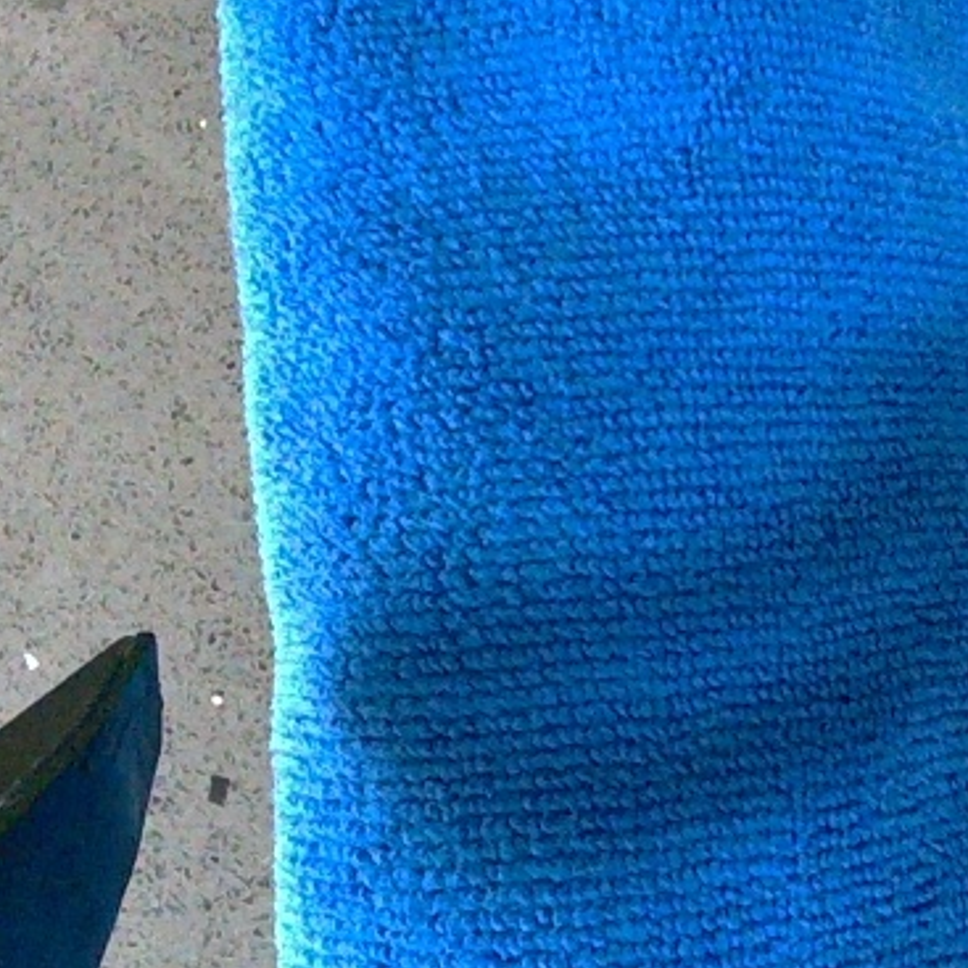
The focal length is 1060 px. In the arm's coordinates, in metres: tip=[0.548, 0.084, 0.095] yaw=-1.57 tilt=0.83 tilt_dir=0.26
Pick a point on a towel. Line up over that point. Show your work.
Towel: pixel (663, 415)
Going straight down, the gripper lands at: (572, 680)
Gap right in the image ≈ 0.009 m
Gap up in the image ≈ 0.027 m
Image right, in the arm's axes = (cos(yaw), sin(yaw)) = (cos(-1.57), sin(-1.57)) = (0.001, -1.000)
Image up, in the arm's axes = (-sin(yaw), cos(yaw)) = (1.000, 0.001)
Move = gap right × image right + gap up × image up = 0.009 × (0.001, -1.000) + 0.027 × (1.000, 0.001) = (0.027, -0.009) m
Goal = tip + move = (0.548, 0.084) + (0.027, -0.009) = (0.575, 0.075) m
Length of the move = √(0.027² + (-0.009)²) = 0.028 m
Lined up already (within 0.02 m)? 0.028 ≥ 0.02, so no
